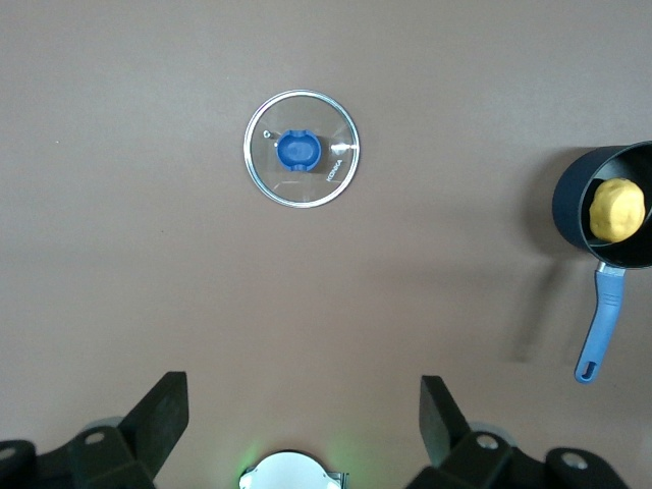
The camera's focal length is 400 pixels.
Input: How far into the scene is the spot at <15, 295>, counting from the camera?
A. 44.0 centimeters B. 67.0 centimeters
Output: B. 67.0 centimeters
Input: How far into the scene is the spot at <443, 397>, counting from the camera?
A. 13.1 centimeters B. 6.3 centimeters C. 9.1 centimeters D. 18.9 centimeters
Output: A. 13.1 centimeters
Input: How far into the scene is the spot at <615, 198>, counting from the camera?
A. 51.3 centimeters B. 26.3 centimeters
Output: A. 51.3 centimeters
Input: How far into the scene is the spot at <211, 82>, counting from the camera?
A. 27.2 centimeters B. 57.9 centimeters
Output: B. 57.9 centimeters
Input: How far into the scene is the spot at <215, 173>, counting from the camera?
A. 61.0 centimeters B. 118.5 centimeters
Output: A. 61.0 centimeters
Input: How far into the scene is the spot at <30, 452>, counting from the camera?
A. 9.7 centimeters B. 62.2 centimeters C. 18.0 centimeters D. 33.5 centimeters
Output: A. 9.7 centimeters
